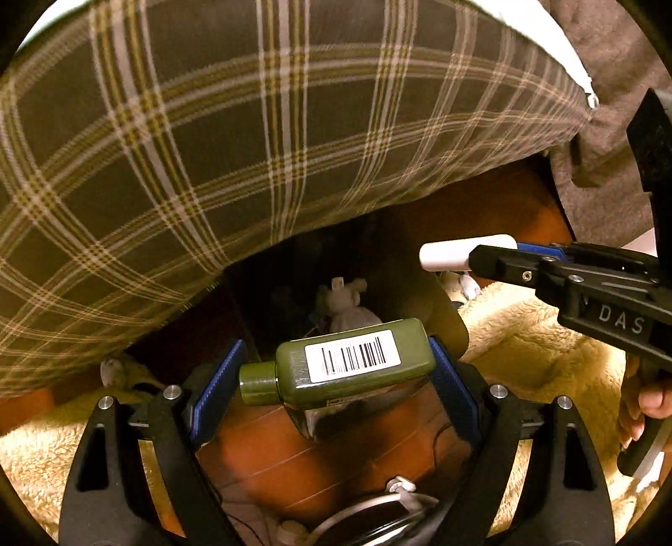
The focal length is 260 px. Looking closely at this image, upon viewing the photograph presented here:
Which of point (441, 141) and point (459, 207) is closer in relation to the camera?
point (441, 141)

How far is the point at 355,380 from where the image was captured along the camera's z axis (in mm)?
89

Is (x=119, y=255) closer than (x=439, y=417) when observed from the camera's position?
Yes

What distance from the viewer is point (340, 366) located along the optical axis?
0.300 ft

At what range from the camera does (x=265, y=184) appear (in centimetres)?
8.7

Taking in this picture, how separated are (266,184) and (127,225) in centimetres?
5.2

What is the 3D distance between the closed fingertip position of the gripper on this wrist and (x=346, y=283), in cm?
25.9

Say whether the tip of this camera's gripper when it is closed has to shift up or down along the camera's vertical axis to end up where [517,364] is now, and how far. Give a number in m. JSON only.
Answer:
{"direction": "down", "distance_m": 0.081}

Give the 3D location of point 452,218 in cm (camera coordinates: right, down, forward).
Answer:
(27.9, -12.5, 56.7)

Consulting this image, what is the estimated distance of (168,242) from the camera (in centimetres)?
8.4

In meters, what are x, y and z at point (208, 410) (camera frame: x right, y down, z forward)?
(-0.041, 0.045, 0.067)

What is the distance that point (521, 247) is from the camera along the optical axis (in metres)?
0.125

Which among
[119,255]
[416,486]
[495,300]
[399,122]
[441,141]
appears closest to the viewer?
[119,255]

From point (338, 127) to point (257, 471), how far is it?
494 millimetres

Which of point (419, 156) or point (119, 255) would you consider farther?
point (419, 156)

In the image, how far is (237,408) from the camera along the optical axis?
37.7 centimetres

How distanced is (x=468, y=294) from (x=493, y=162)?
262 millimetres

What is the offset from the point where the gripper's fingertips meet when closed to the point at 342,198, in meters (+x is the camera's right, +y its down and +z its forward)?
(0.003, -0.072, 0.000)

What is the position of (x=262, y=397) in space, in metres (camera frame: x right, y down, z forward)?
(-0.028, 0.049, 0.088)

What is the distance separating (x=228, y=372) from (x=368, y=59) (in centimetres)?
12.2

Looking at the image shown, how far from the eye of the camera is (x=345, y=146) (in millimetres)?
92

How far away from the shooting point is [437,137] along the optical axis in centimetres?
12.1

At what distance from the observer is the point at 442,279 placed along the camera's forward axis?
1.601 ft

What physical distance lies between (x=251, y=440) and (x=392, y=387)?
1.292 feet

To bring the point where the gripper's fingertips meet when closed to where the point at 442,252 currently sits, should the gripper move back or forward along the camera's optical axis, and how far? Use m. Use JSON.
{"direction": "forward", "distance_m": 0.021}

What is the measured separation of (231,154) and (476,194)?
71.5 centimetres

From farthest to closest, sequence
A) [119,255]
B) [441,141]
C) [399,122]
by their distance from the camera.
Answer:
[441,141] → [399,122] → [119,255]
